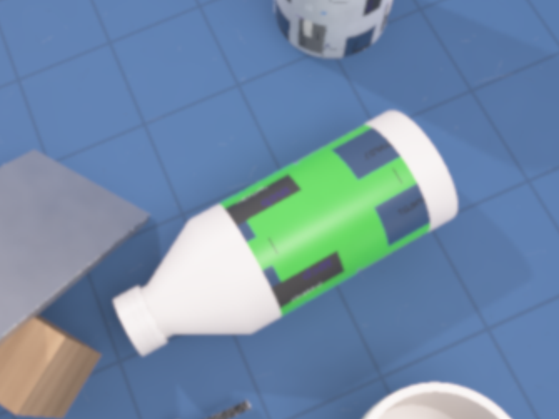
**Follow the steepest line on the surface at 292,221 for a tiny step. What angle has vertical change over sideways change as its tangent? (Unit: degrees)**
1 deg

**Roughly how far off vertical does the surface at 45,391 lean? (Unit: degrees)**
0 deg

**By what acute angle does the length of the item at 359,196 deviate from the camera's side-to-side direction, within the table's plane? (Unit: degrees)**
30 deg

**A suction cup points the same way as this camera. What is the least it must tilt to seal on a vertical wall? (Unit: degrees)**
74 deg

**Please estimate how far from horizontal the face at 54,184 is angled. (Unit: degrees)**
45 deg

